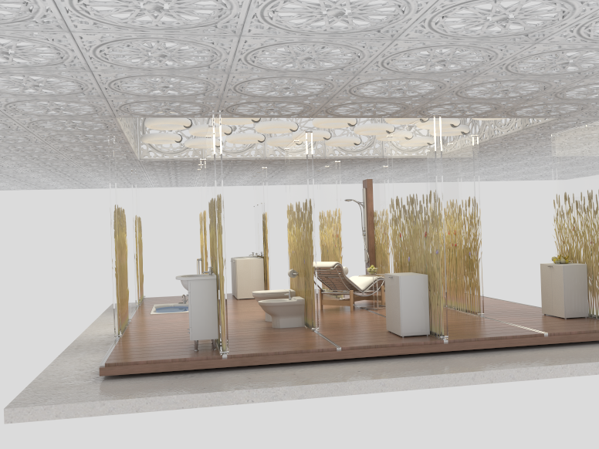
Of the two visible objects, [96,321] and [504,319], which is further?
[96,321]

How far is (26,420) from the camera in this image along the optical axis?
6.03 metres

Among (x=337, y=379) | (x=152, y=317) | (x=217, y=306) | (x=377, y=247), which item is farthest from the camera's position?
(x=377, y=247)

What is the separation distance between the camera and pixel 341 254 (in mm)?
12799

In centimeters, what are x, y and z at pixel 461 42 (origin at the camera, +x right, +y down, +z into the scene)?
(133, -149, 561)

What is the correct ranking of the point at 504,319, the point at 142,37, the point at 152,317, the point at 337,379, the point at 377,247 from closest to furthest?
the point at 142,37
the point at 337,379
the point at 504,319
the point at 152,317
the point at 377,247

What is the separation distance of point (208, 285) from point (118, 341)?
177 cm

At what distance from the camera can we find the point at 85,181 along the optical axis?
17.8 metres

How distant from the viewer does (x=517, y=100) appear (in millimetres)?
8237

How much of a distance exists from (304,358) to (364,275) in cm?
394

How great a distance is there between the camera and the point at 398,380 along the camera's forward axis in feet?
21.7

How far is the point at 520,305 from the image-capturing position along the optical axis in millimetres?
10899

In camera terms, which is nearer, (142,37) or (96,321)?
(142,37)

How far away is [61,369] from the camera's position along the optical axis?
7722mm

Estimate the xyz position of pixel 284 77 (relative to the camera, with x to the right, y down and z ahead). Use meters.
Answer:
(-0.14, -1.43, 6.69)

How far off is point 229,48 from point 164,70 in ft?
3.12

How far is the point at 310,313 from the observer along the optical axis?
350 inches

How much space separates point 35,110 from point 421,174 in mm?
4579

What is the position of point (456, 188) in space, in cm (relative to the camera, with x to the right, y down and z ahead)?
(238, -54, 1032)

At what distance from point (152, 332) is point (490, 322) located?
456 centimetres

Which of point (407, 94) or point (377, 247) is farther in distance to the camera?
point (377, 247)

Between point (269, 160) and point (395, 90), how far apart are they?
674cm

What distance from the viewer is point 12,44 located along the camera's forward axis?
17.5 ft
